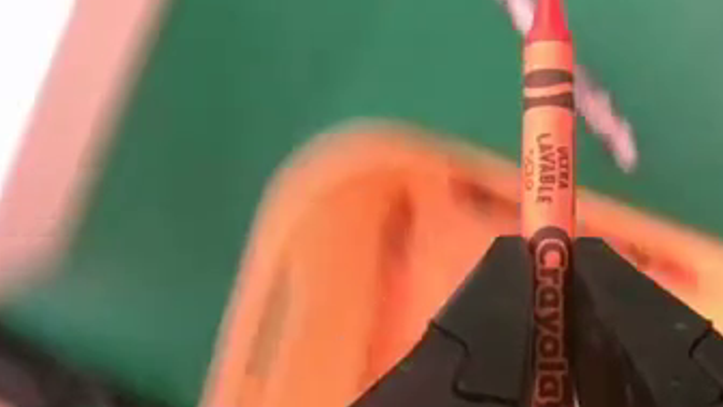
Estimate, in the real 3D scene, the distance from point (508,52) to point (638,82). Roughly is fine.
Just about 5 centimeters.
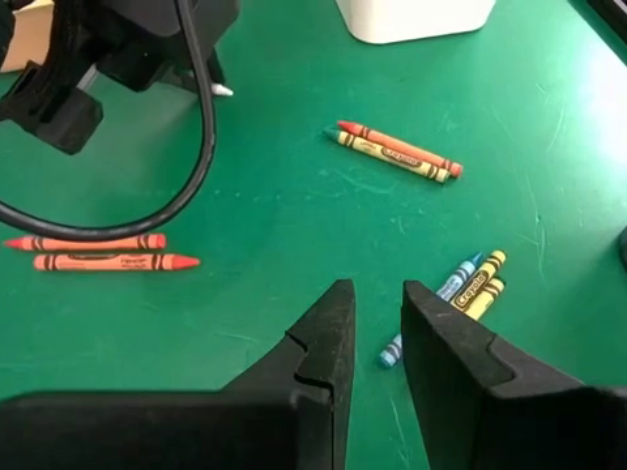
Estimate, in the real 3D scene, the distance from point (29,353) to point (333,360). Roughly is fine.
Just about 23 centimeters.
